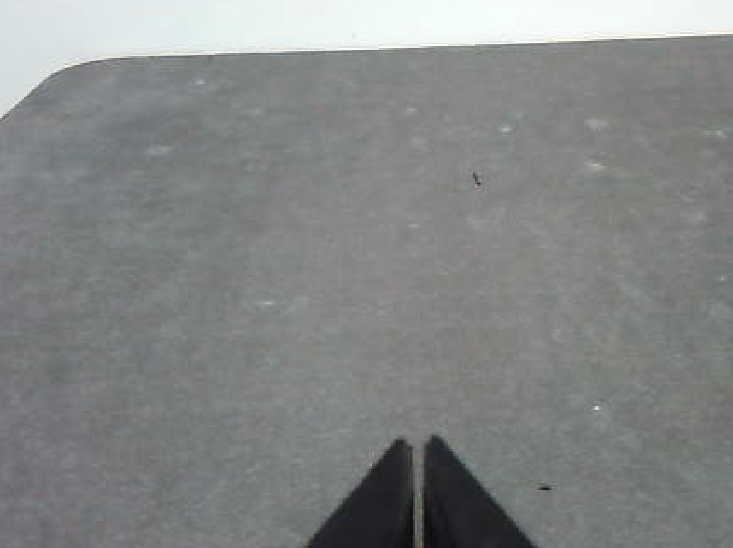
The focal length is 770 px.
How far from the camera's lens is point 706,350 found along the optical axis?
321 mm

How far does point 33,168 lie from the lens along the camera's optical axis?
20.35 inches

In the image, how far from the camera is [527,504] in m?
0.26

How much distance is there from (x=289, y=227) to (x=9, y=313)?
5.61 inches

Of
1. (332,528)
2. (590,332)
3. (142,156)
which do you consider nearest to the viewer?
(332,528)

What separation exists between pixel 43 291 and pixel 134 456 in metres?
0.14

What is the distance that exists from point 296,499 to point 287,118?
14.10 inches

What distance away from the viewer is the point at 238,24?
0.69 meters

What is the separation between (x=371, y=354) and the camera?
33.3 centimetres

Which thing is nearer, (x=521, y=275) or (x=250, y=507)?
(x=250, y=507)

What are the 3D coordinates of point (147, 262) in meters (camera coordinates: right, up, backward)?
(-0.112, 0.006, -0.408)

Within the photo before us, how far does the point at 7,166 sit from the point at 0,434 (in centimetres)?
26.5

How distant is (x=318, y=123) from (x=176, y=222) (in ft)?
0.52

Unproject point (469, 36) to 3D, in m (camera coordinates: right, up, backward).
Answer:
(0.092, 0.213, -0.690)

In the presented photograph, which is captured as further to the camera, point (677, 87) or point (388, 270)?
point (677, 87)

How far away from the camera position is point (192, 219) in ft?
1.46

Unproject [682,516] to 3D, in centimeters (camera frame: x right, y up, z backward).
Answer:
(10.5, -8.0, -25.1)

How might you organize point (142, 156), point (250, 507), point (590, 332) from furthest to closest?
point (142, 156), point (590, 332), point (250, 507)

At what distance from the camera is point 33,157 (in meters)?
0.53

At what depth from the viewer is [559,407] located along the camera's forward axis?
298 mm

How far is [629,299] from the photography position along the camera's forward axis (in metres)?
0.36

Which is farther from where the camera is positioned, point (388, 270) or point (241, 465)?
point (388, 270)

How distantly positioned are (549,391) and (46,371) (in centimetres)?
20.9
